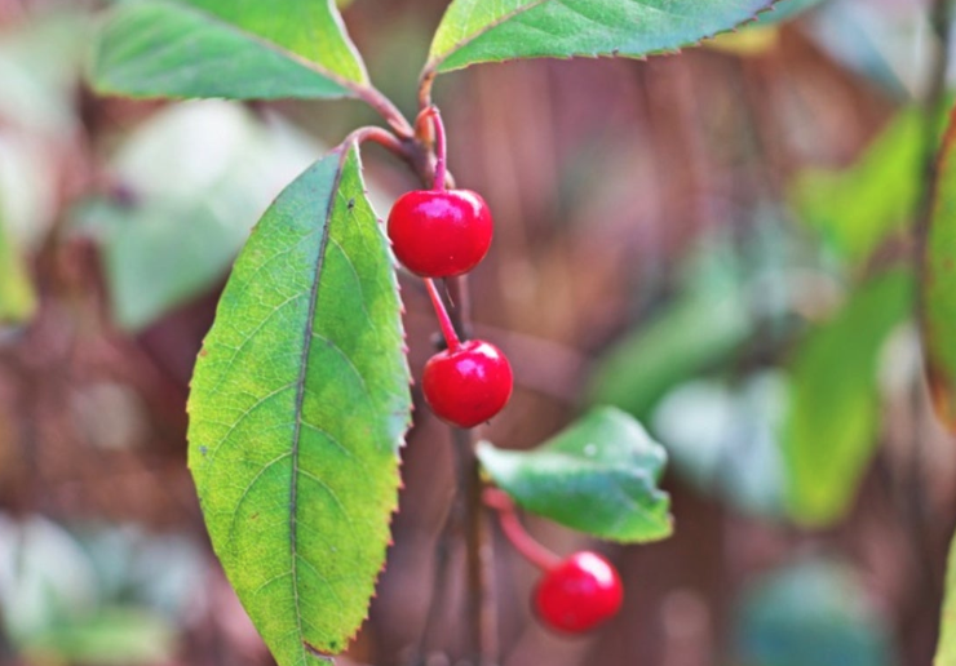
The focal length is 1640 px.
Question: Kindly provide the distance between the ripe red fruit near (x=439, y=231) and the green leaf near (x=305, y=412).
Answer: 0.6 inches.

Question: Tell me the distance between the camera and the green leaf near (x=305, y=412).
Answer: 4.2 inches.

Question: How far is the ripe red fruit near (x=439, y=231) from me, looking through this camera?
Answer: 4.2 inches.

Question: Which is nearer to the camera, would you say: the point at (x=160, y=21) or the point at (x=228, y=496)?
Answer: The point at (x=228, y=496).

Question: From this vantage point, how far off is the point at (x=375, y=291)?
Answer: 4.2 inches.

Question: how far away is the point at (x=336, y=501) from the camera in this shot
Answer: 4.2 inches.

